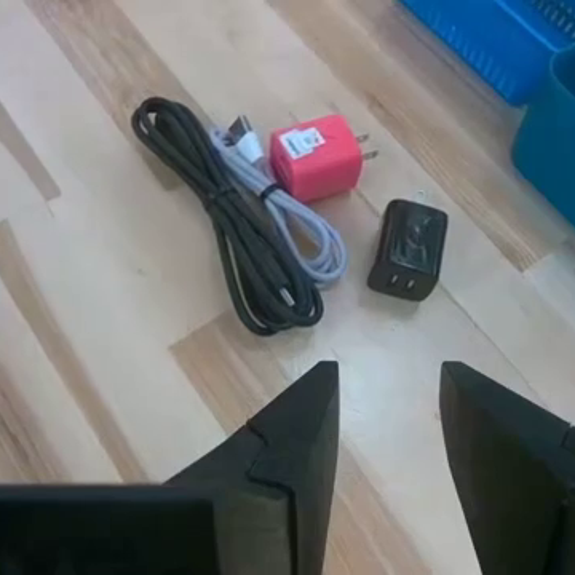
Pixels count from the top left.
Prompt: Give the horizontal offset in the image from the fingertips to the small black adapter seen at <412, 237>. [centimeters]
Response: right by 2.3cm

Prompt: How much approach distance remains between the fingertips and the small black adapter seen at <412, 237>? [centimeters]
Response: 14.7cm

